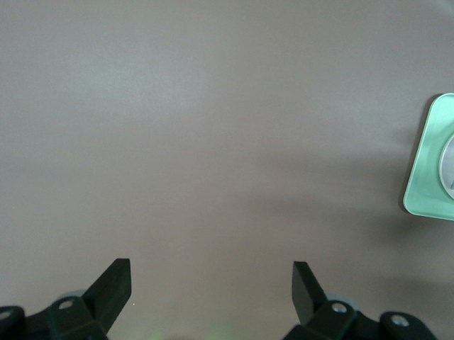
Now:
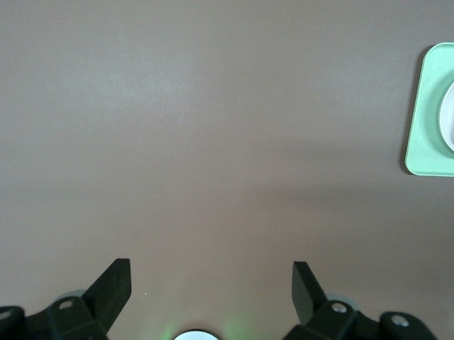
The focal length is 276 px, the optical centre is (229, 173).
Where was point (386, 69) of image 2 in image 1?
[395, 110]
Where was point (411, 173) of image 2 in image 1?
[407, 211]
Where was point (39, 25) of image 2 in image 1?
[64, 23]
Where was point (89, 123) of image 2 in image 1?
[100, 126]
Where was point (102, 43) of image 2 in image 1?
[124, 49]
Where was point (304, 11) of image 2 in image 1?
[325, 46]
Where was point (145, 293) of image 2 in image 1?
[134, 300]
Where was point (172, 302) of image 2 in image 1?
[160, 312]
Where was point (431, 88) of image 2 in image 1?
[435, 134]
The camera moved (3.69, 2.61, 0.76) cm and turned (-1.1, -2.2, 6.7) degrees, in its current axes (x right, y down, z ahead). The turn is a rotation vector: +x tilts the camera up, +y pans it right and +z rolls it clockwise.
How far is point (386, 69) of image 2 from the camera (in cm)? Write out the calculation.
Same point in image 1: (395, 110)
Lens distortion: small
Without the rotation = (395, 110) rotated by (1.1, 2.2, -6.7) degrees = (402, 83)
Disparity in x = 402 − 386 = 16 px
Pixels from centre = 402 − 229 = 173 px
Depth = (focal length × move right − pixels from centre × move ahead) ÷ disparity = (276 × 3.69 − 173 × 0.76) ÷ 16 = (1018.44 − 131.48) ÷ 16 = 886.96 ÷ 16 = 55.4 cm
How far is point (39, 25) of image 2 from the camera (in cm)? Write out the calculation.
Same point in image 1: (64, 23)
Lens distortion: small
Without the rotation = (64, 23) rotated by (1.1, 2.2, -6.7) degrees = (60, 39)
Disparity in x = 60 − 39 = 21 px
Pixels from centre = 60 − 229 = -169 px
Depth = (focal length × move right − pixels from centre × move ahead) ÷ disparity = (276 × 3.69 − (-169) × 0.76) ÷ 21 = (1018.44 − (-128.44)) ÷ 21 = 1146.88 ÷ 21 = 54.6 cm
